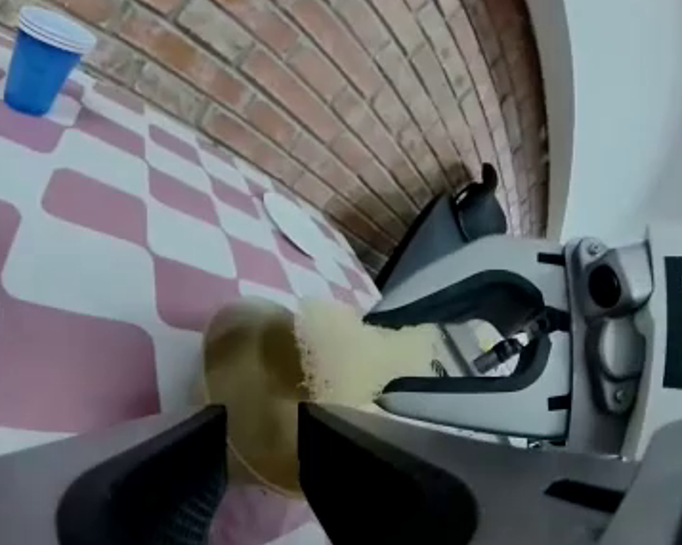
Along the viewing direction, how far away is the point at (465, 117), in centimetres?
72.2 centimetres
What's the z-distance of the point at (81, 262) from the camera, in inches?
5.3 inches
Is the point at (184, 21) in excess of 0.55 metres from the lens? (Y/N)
N
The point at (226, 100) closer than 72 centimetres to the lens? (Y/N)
Y
